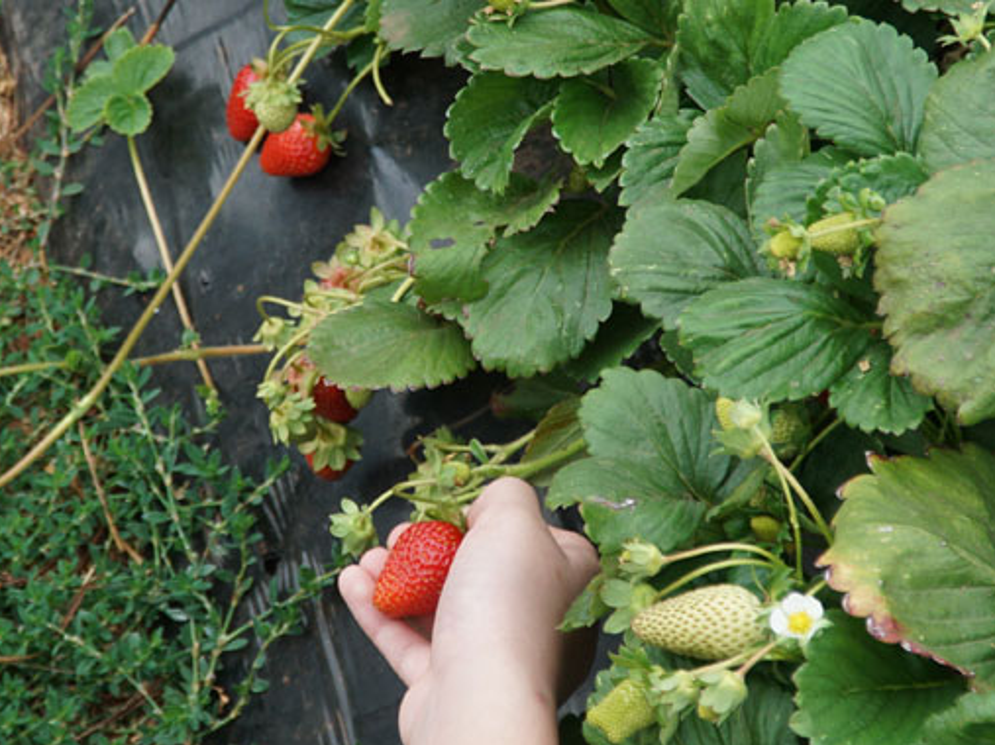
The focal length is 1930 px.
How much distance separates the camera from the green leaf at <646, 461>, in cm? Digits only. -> 61.1
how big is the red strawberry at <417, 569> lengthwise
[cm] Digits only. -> 3.9
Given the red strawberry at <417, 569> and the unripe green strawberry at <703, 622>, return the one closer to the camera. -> unripe green strawberry
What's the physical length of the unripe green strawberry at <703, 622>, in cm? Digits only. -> 3.6
